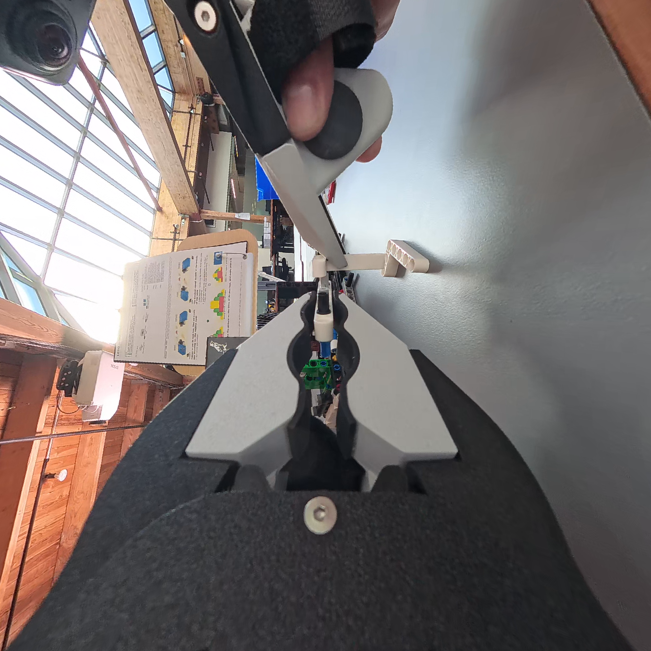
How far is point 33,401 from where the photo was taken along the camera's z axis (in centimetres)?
285.9

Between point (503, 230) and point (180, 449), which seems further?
point (503, 230)

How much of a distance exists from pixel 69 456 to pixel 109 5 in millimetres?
6075

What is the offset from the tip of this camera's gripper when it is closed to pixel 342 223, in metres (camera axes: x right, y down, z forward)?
(0.019, -0.099, 0.150)

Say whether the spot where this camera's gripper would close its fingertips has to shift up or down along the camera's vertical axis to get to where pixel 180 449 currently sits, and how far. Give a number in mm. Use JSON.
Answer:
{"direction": "down", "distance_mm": 44}

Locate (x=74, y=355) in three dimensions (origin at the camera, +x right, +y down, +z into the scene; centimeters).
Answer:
(-278.5, 33.3, 302.9)

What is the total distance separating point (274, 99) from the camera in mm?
95

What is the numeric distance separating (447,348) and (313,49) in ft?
0.40

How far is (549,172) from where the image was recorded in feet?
0.26

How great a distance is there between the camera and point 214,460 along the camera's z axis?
0.206ft

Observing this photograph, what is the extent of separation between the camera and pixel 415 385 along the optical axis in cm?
8.2

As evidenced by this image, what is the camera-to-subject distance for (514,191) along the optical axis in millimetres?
90

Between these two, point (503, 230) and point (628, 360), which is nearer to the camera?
point (628, 360)

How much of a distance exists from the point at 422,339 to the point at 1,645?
5295mm

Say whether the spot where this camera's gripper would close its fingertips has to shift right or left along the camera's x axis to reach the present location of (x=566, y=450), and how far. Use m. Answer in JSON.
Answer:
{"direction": "right", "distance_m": 0.065}

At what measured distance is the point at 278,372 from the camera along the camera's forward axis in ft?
0.28

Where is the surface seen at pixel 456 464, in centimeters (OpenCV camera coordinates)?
(3.0, 3.2, 6.2)

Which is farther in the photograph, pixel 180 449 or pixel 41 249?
pixel 41 249

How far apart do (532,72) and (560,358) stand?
87mm

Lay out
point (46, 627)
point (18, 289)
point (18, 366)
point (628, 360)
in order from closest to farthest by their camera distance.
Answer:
point (46, 627) → point (628, 360) → point (18, 366) → point (18, 289)

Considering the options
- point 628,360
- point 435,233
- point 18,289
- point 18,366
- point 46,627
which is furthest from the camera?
point 18,289

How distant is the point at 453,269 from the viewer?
11.9 centimetres

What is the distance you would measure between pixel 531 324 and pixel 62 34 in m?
0.22

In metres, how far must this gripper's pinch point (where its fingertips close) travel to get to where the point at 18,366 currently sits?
4.27

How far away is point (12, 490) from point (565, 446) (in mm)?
4308

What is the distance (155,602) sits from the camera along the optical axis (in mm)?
40

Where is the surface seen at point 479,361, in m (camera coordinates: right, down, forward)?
(0.059, 0.014, 0.104)
